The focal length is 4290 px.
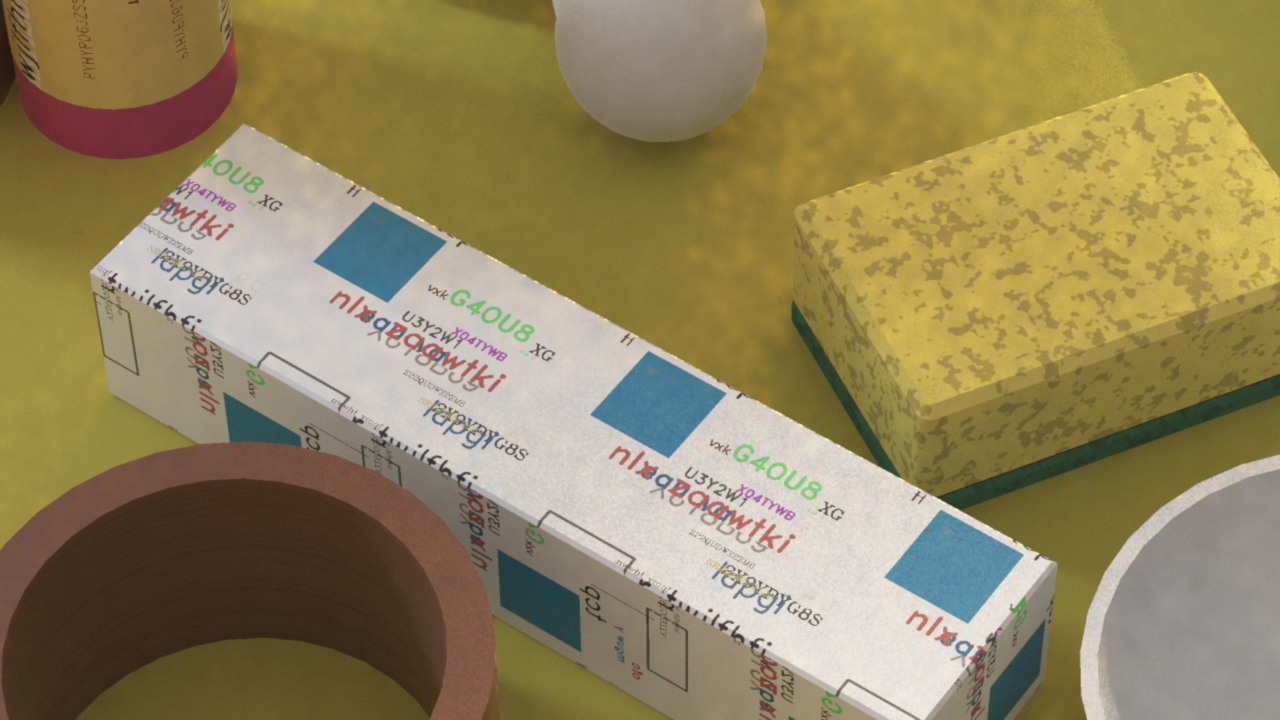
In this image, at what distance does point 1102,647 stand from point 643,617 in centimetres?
8.1

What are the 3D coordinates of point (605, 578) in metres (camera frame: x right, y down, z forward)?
(-0.006, 0.039, 0.761)

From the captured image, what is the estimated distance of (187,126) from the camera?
868 mm

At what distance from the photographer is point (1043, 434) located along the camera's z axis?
80.2 cm

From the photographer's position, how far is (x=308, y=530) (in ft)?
2.507

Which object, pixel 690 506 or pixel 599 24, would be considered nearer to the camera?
pixel 690 506

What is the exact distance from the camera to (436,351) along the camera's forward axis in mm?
788

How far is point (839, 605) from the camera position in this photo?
2.462 feet

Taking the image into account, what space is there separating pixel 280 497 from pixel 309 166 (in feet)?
0.277

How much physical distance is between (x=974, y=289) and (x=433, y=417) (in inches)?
4.13

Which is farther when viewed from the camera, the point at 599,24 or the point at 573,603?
the point at 599,24

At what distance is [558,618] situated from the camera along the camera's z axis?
0.781 metres

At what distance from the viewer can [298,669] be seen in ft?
2.586

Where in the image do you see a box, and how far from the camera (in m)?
(567, 458), 0.772 m

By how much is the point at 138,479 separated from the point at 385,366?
0.181ft

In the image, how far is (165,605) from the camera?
0.779 meters

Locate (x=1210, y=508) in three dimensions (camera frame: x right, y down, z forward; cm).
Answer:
(10.3, 2.7, 77.1)
